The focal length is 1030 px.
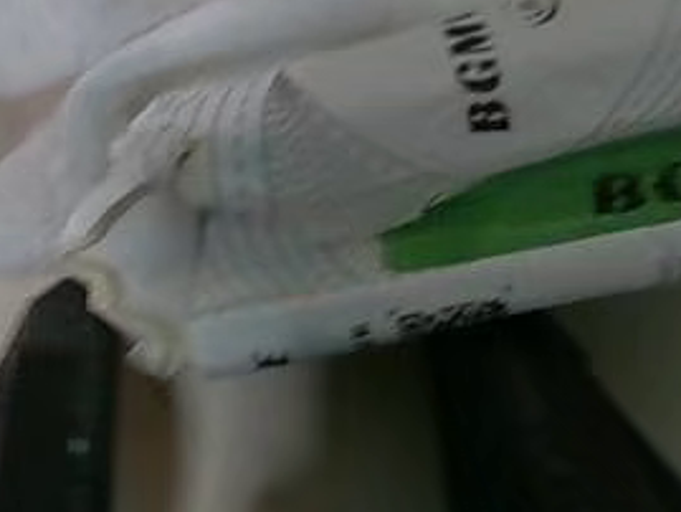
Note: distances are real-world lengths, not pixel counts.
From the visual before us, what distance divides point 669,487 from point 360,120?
0.033 metres

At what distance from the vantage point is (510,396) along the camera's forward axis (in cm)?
8.3

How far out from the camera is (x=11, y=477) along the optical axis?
73mm

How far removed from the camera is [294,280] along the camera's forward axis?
0.080 meters

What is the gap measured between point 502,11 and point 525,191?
0.016 m

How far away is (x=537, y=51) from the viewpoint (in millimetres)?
77

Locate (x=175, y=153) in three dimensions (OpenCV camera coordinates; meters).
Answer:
(-0.013, -0.008, 0.081)

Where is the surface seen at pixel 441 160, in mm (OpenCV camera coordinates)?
(7, -7, 75)

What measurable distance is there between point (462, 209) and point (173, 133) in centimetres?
2.4

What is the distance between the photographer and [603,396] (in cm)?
8.3

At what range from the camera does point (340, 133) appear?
75 millimetres

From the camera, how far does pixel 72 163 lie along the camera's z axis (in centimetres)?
9.2

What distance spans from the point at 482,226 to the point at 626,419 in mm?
18

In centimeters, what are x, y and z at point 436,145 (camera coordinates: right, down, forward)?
(0.7, -0.8, 7.5)

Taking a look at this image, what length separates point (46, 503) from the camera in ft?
0.234

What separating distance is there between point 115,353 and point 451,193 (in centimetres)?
3.0

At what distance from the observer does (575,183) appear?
0.077 metres
